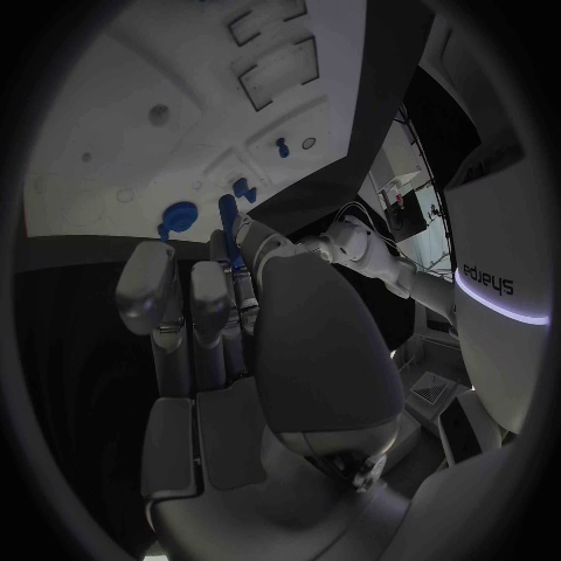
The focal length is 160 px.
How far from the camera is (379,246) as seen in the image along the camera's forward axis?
0.416 meters

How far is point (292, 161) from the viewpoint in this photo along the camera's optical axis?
0.770 feet

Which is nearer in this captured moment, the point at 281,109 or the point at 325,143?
the point at 281,109

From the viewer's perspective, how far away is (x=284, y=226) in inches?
22.43

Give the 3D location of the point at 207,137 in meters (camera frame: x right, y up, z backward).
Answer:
(-0.074, 0.123, -0.134)

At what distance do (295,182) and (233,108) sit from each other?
21.7 cm

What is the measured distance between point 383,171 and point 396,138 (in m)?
0.341

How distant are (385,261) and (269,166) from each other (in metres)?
0.427

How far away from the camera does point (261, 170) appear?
0.228 m

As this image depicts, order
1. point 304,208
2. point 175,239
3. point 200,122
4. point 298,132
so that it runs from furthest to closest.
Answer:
point 304,208 → point 175,239 → point 298,132 → point 200,122

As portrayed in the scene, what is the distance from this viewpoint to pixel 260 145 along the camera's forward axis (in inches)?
6.97

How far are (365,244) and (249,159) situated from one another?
0.352 meters

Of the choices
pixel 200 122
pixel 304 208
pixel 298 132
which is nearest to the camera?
pixel 200 122

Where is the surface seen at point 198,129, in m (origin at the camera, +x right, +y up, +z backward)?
(-0.077, 0.120, -0.118)

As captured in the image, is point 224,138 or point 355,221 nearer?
point 224,138

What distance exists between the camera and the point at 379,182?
3.978ft

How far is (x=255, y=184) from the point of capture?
25.6 cm

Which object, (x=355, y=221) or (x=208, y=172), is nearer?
(x=208, y=172)

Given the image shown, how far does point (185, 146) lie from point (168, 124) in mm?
34

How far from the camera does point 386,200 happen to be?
1.321 metres

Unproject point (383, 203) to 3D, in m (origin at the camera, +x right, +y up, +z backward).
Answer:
(1.182, 0.670, -1.420)

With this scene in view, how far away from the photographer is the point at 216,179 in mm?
200

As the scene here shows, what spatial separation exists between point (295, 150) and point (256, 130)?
7.7cm
